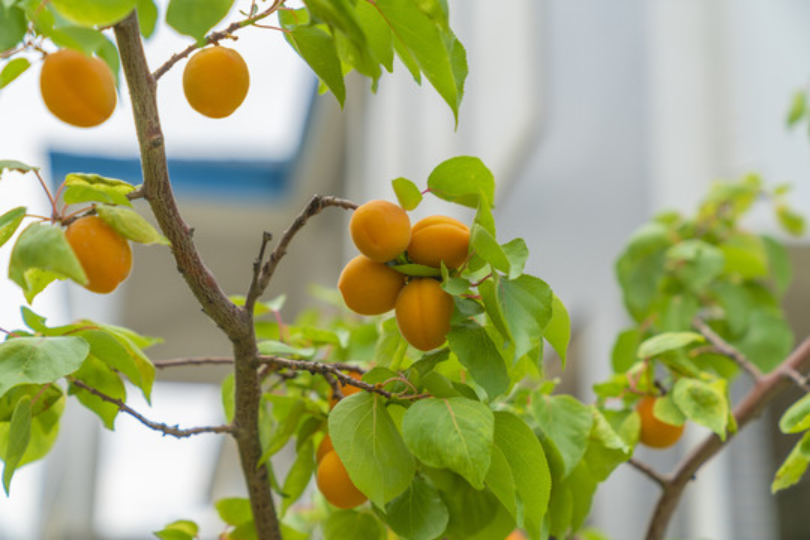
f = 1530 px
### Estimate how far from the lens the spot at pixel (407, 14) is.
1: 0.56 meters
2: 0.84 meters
2

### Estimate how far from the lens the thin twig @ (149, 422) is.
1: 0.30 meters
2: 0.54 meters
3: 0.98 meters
3

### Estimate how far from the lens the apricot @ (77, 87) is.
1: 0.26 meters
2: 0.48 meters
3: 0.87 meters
3

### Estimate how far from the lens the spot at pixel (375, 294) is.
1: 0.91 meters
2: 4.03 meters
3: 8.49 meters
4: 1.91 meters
1

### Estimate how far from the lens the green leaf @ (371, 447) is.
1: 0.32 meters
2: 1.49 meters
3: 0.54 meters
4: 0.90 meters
4

